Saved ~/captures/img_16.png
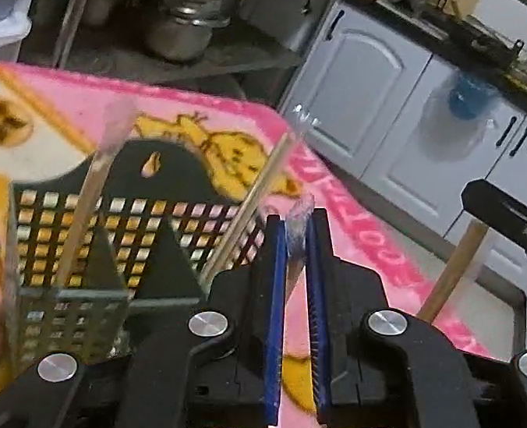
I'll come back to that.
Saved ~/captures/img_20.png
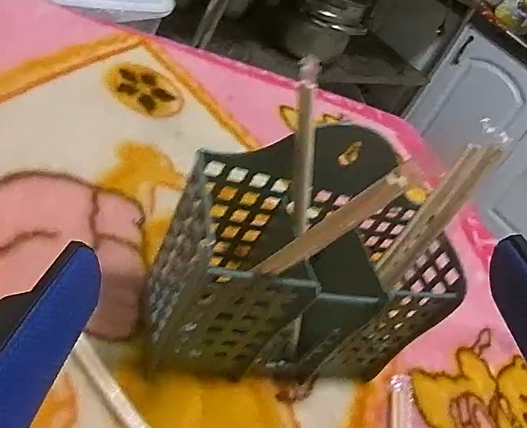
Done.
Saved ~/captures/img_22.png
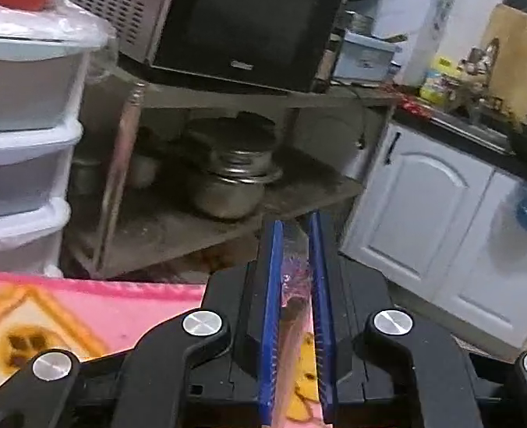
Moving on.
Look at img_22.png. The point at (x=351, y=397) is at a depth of three inches.
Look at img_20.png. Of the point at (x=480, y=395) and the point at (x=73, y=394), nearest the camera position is the point at (x=73, y=394).
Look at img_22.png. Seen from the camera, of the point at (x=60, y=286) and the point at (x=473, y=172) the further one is the point at (x=473, y=172).
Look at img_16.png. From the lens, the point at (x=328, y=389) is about three inches away.
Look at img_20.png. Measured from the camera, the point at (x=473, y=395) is fifteen inches away.
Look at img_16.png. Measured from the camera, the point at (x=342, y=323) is three inches away.
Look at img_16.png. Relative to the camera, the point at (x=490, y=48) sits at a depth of fifty-seven inches.
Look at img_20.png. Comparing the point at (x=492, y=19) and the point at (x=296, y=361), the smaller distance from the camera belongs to the point at (x=296, y=361).
